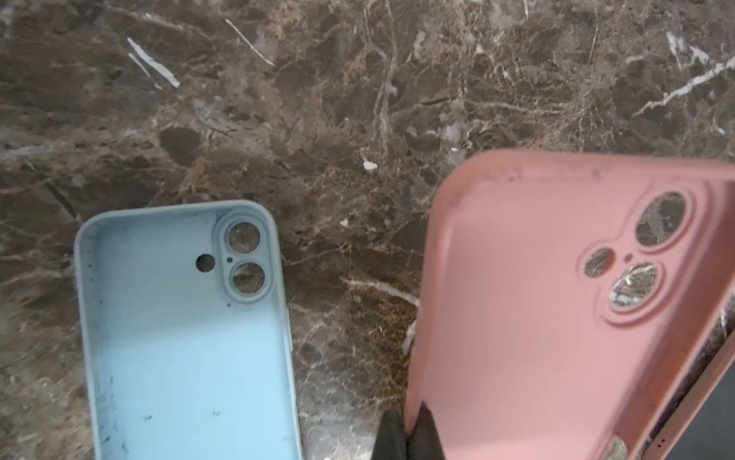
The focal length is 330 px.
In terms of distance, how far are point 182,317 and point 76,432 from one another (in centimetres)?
5.6

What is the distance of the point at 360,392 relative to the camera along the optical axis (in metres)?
0.165

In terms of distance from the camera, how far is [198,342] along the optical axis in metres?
0.153

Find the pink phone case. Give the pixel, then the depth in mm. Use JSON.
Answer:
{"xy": [538, 356], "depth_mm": 82}

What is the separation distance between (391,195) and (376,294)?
49 mm

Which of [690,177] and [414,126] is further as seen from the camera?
[414,126]

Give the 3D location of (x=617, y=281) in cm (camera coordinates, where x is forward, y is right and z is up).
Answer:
(7.3, 6.1, -1.2)

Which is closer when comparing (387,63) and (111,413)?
(111,413)

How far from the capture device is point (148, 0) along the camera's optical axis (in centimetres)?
16.5

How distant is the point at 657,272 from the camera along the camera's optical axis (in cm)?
7.3

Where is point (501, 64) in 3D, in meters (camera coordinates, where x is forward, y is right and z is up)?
(0.195, 0.082, 0.093)

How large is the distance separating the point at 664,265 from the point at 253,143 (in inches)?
6.44

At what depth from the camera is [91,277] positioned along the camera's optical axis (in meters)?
0.148

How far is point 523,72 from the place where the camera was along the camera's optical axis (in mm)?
197

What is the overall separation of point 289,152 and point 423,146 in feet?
0.232

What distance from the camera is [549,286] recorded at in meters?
0.073

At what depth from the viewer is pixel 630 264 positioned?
0.070 metres

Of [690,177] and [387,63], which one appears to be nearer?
[690,177]
